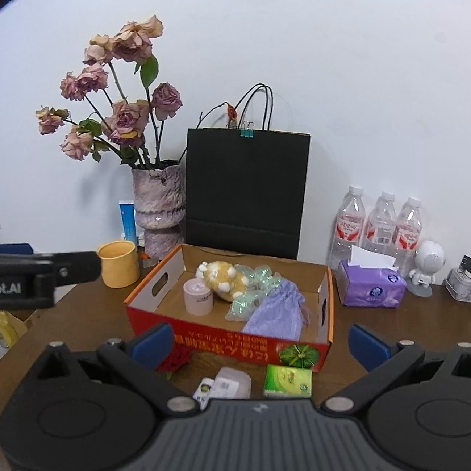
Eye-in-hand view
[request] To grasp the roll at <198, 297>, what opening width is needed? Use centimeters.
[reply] My estimate is 5.4 centimeters.
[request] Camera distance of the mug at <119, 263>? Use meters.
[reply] I'd estimate 0.523 meters.
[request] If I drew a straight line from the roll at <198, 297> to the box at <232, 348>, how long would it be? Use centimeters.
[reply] They're about 12.5 centimeters apart.
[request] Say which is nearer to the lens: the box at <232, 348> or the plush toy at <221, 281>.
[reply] The box, it seems.
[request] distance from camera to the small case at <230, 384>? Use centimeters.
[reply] About 29.4 centimeters from the camera.
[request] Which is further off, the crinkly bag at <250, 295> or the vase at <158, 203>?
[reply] The vase is more distant.
